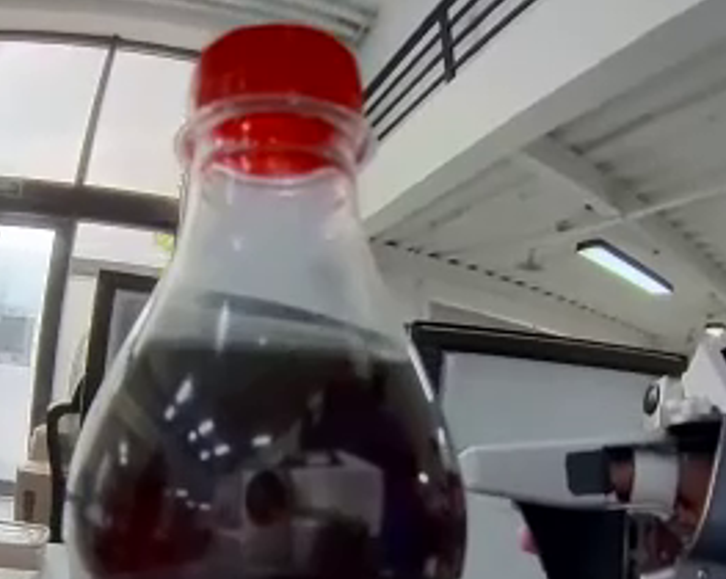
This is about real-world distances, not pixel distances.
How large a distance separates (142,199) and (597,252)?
3.560m

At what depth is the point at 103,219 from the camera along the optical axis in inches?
123.91

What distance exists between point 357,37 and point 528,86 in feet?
9.437

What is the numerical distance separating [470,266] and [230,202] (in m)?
4.308

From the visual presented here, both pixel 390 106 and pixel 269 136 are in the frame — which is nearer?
pixel 269 136

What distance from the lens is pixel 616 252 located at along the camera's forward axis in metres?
2.981

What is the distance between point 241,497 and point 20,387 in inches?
147.77

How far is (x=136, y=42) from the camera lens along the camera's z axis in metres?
3.636

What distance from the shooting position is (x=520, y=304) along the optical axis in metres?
4.557

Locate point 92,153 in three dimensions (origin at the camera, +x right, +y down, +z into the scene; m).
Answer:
(-2.286, -1.339, 3.227)

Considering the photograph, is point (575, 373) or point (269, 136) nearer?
point (269, 136)

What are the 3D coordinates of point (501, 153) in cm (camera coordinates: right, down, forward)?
(67.9, -67.1, 211.9)

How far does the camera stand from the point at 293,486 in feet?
0.175

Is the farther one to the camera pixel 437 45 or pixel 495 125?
pixel 437 45

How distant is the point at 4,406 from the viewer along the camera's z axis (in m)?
2.454

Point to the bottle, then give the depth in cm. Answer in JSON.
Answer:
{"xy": [260, 514], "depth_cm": 5.0}

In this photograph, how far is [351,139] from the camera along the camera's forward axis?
8.1 cm

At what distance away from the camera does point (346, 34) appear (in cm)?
409.0
